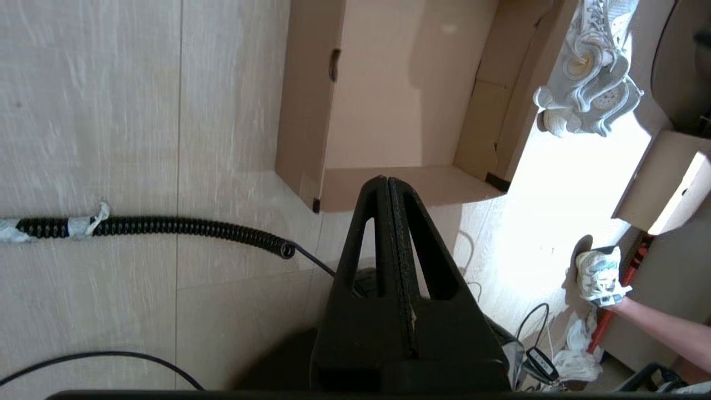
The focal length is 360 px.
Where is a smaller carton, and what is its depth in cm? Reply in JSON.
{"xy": [660, 183], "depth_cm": 105.4}
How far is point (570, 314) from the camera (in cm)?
136.1
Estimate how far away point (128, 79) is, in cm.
36.1
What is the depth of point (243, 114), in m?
0.433
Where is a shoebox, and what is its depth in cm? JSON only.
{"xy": [389, 83], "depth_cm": 50.8}
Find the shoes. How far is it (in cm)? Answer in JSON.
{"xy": [589, 83], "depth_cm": 57.4}
